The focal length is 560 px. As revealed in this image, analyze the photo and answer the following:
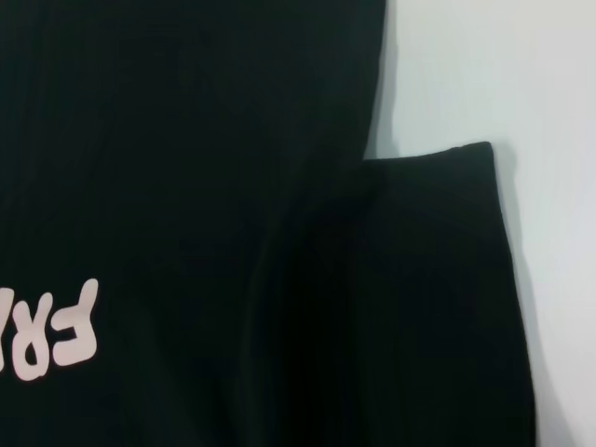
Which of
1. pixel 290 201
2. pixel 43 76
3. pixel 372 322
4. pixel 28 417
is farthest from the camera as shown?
pixel 43 76

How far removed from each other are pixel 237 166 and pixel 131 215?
2.93 inches

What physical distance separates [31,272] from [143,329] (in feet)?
0.360

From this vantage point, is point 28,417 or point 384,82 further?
point 28,417

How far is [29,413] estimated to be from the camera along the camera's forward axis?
1.044 ft

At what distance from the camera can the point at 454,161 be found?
0.792 ft

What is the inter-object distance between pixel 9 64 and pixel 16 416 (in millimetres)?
276

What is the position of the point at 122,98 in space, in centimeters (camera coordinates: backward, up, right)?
(-36.6, 8.2, -11.7)

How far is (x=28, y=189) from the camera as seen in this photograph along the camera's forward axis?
38.5 cm

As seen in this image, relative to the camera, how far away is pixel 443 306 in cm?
22.3

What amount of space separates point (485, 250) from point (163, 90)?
22.2 centimetres

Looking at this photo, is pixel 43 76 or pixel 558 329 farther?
pixel 43 76

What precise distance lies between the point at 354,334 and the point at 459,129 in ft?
0.326

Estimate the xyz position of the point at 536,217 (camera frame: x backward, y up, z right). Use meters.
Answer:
(-0.218, 0.003, 0.090)

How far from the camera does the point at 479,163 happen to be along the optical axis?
23.6cm

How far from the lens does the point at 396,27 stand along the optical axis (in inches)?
11.02

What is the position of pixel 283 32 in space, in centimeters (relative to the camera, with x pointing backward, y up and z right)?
(-31.5, 10.7, -1.1)

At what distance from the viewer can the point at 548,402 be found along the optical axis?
197 mm

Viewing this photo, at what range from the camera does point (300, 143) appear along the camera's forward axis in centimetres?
28.3

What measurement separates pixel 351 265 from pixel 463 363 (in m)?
0.063

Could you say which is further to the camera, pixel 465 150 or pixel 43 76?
pixel 43 76

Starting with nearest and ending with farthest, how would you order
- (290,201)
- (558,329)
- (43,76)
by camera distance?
1. (558,329)
2. (290,201)
3. (43,76)

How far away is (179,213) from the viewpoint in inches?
12.18
